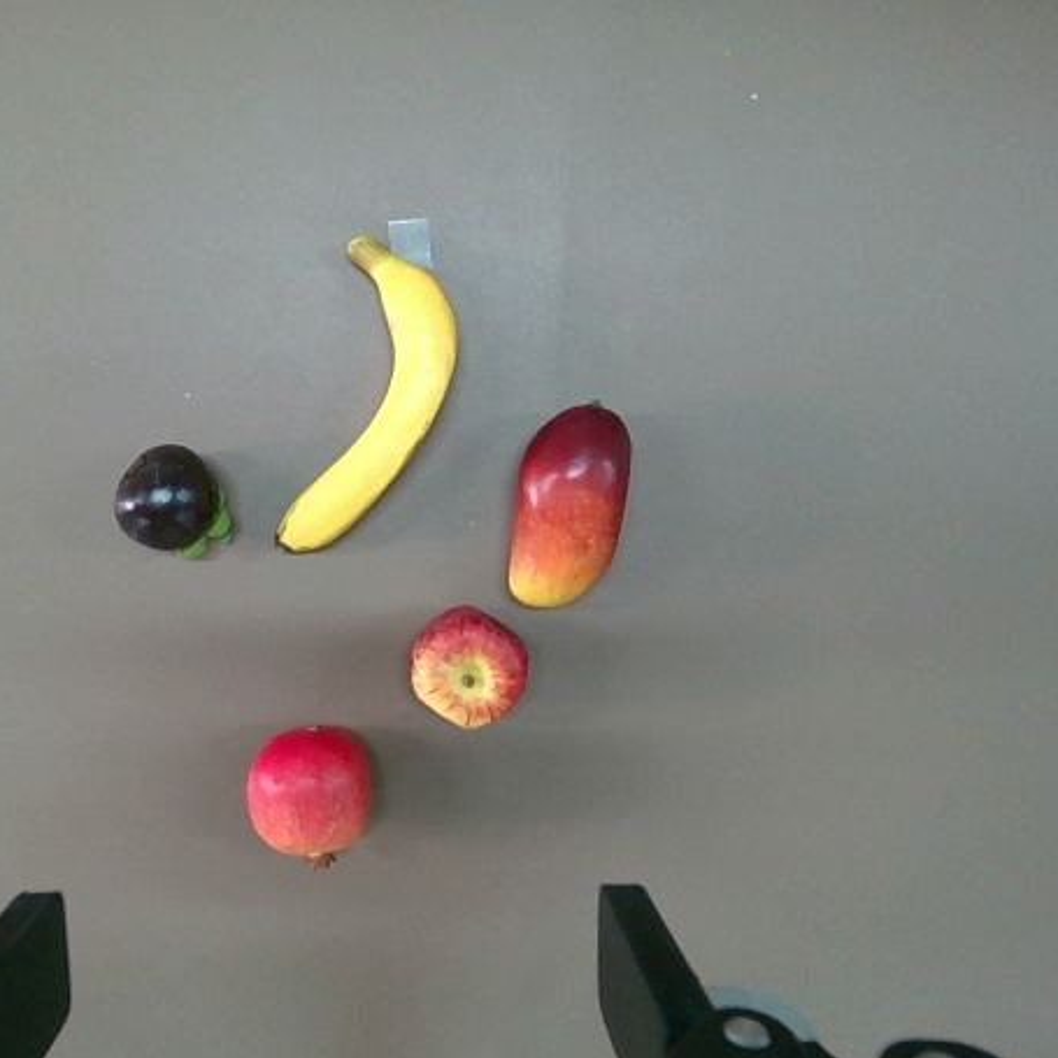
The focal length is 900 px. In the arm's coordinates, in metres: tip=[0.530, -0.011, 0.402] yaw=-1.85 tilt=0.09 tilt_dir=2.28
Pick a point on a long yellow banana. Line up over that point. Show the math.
Long yellow banana: pixel (338, 498)
Where the gripper would land: (413, 557)
Offset right in the image ≈ -0.042 m
Offset up in the image ≈ 0.041 m
Image right, in the arm's axes = (cos(yaw), sin(yaw)) = (cos(-1.85), sin(-1.85)) = (-0.276, -0.961)
Image up, in the arm's axes = (-sin(yaw), cos(yaw)) = (0.961, -0.276)
Move = offset right × image right + offset up × image up = -0.042 × (-0.276, -0.961) + 0.041 × (0.961, -0.276) = (0.051, 0.029) m
New position = tip + move = (0.530, -0.011) + (0.051, 0.029) = (0.581, 0.018) m
Length of the move = √(0.051² + 0.029²) = 0.059 m
Lined up before the move (within 0.02 m)? 0.059 ≥ 0.02, so no
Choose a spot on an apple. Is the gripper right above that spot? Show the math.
Apple: pixel (468, 663)
Where the gripper would land: (413, 557)
Offset right in the image ≈ 0.033 m
Offset up in the image ≈ -0.053 m
Image right, in the arm's axes = (cos(yaw), sin(yaw)) = (cos(-1.85), sin(-1.85)) = (-0.276, -0.961)
Image up, in the arm's axes = (-sin(yaw), cos(yaw)) = (0.961, -0.276)
Move = offset right × image right + offset up × image up = 0.033 × (-0.276, -0.961) + (-0.053) × (0.961, -0.276) = (-0.060, -0.017) m
New position = tip + move = (0.530, -0.011) + (-0.060, -0.017) = (0.470, -0.028) m
Length of the move = √((-0.060)² + (-0.017)²) = 0.062 m
Lined up (within 0.02 m)? 0.062 ≥ 0.02, so no
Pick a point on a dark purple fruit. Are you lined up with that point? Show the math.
Dark purple fruit: pixel (168, 501)
Where the gripper would land: (413, 557)
Offset right in the image ≈ -0.138 m
Offset up in the image ≈ 0.043 m
Image right, in the arm's axes = (cos(yaw), sin(yaw)) = (cos(-1.85), sin(-1.85)) = (-0.276, -0.961)
Image up, in the arm's axes = (-sin(yaw), cos(yaw)) = (0.961, -0.276)
Move = offset right × image right + offset up × image up = -0.138 × (-0.276, -0.961) + 0.043 × (0.961, -0.276) = (0.079, 0.121) m
New position = tip + move = (0.530, -0.011) + (0.079, 0.121) = (0.609, 0.110) m
Length of the move = √(0.079² + 0.121²) = 0.145 m
Lined up (within 0.02 m)? 0.145 ≥ 0.02, so no
